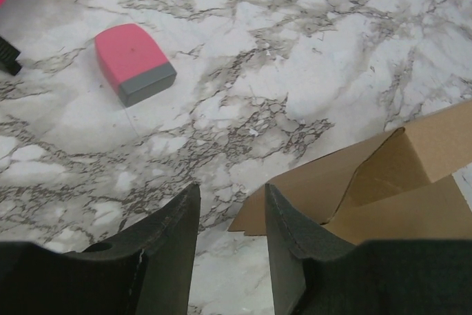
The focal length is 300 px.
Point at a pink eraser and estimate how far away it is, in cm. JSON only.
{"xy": [138, 70], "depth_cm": 21.1}
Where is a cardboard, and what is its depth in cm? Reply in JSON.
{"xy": [377, 190], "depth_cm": 15.9}
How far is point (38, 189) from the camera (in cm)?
18.8
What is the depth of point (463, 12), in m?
0.477
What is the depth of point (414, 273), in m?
0.032
